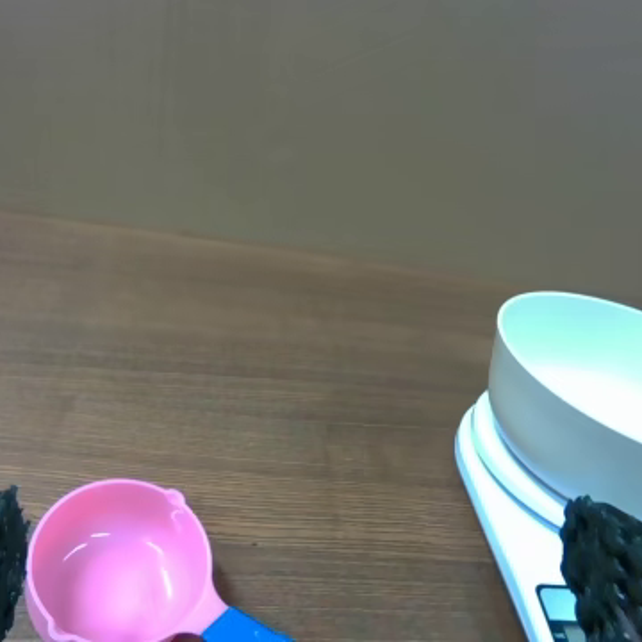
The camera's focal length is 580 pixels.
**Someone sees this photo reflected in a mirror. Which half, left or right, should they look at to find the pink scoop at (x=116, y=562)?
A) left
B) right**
B

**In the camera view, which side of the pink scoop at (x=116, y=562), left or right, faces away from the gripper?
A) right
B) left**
B

